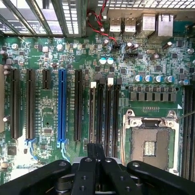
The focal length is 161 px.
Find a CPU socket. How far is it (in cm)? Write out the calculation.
Pixel: (149, 142)
Opposite edges: (130, 141), (179, 142)
Span in the image = √((179 − 130)² + (142 − 141)²) = 49 px
Actual span ≈ 6.6 cm
Depth = focal length × actual span / span in the image = 161 × 6.6 / 49 = 21.7 cm
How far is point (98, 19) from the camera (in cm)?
17.6
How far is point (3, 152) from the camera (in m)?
0.213
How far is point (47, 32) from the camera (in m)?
0.195
